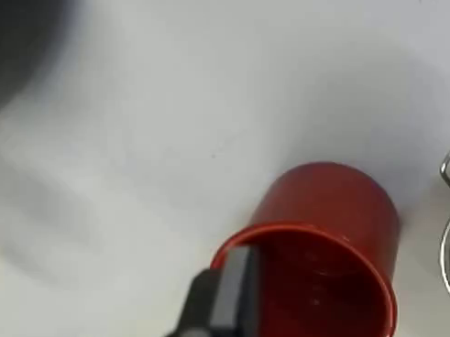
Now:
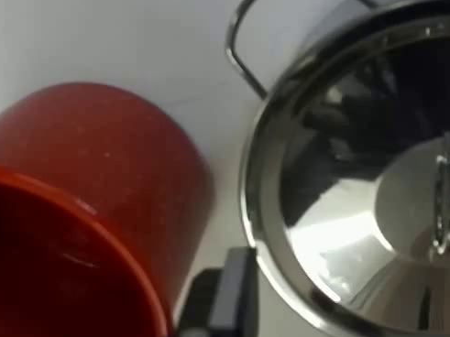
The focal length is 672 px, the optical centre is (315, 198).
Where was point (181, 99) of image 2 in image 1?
[386, 174]
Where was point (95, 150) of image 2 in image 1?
[351, 214]
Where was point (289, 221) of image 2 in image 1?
out of view
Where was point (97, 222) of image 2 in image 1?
[365, 259]
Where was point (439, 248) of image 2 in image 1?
out of view
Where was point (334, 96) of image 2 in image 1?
out of view
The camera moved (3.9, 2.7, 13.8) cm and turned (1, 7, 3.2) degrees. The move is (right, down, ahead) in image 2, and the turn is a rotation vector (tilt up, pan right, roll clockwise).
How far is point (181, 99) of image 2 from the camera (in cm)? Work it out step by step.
In image 1: (386, 174)
Lens distortion: small
Without the rotation = (386, 174) rotated by (-1, -7, -3.2) degrees = (303, 184)
Parallax in x = 303 - 181 = 122 px
Pixels from centre = 303 - 315 = -12 px
Depth = (focal length * move right - pixels from centre * move ahead) / parallax = (672 * 3.9 - (-12) * 13.8) / 122 = (2620.8 - (-165.6)) / 122 = 2786.4 / 122 = 22.8 cm
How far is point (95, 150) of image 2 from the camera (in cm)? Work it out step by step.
In image 1: (351, 214)
Lens distortion: small
Without the rotation = (351, 214) rotated by (-1, -7, -3.2) degrees = (270, 226)
Parallax in x = 270 - 95 = 175 px
Pixels from centre = 270 - 315 = -45 px
Depth = (focal length * move right - pixels from centre * move ahead) / parallax = (672 * 3.9 - (-45) * 13.8) / 175 = (2620.8 - (-621)) / 175 = 3241.8 / 175 = 18.5 cm
